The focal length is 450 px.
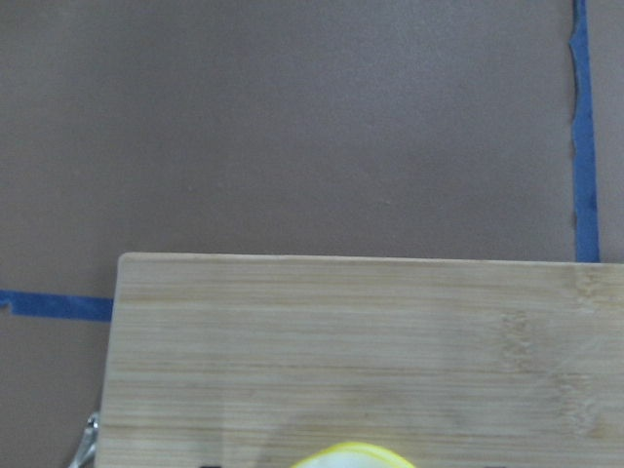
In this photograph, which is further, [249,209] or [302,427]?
[249,209]

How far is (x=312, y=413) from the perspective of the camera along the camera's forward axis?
0.547 ft

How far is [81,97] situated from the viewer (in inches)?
8.46

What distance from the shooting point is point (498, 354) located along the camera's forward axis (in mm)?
169

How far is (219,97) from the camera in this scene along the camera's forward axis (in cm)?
21.4

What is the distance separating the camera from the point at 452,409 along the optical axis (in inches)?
6.55

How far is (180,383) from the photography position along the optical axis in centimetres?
16.9

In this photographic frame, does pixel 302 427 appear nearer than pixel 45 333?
Yes

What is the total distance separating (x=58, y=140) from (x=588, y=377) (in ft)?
0.806

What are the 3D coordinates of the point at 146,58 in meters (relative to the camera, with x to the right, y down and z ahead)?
(-0.081, -0.085, 0.219)

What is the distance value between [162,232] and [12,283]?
68mm

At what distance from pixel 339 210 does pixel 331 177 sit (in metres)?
0.016

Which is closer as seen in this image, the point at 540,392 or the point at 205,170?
the point at 540,392

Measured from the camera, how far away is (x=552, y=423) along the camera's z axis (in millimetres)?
165

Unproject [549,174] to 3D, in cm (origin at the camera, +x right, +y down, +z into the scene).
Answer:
(10.6, -2.6, 20.3)

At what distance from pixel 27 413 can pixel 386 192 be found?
0.178 m

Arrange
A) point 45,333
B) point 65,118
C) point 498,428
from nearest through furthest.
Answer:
point 498,428
point 45,333
point 65,118

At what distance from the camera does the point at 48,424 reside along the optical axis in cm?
18.3

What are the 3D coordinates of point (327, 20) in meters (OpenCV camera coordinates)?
(0.007, -0.104, 0.221)

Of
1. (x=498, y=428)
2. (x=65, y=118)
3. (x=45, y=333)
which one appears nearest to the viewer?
(x=498, y=428)

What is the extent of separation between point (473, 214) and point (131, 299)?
0.485ft

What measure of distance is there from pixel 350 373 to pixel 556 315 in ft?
0.268

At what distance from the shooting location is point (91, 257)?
19.8cm
